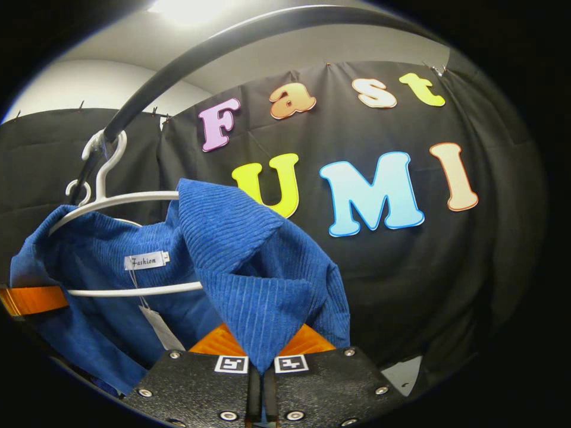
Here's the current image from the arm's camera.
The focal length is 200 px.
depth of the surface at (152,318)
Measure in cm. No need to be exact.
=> Around 13 cm.
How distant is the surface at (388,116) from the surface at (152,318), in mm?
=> Somewhere around 939 mm.
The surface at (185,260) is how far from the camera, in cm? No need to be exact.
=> Around 14 cm.
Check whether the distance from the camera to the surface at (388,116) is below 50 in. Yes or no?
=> yes
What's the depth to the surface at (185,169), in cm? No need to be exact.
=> I'd estimate 100 cm.
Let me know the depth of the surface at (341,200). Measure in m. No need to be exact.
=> That's 0.68 m.
